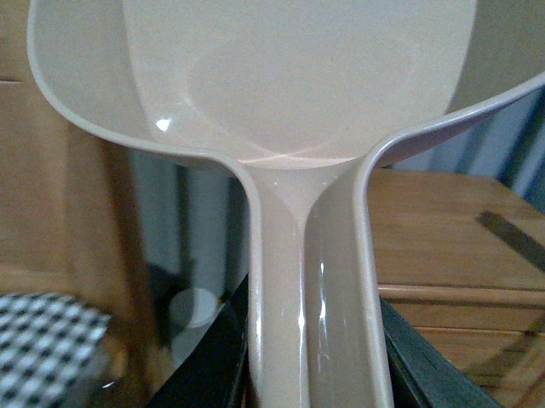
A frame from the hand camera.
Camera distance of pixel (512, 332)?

548 millimeters

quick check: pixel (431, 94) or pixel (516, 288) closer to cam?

pixel (431, 94)

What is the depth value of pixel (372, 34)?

167 millimeters

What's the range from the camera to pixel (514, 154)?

849 millimeters

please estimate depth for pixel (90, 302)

434 millimeters

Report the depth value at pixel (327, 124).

165 millimeters

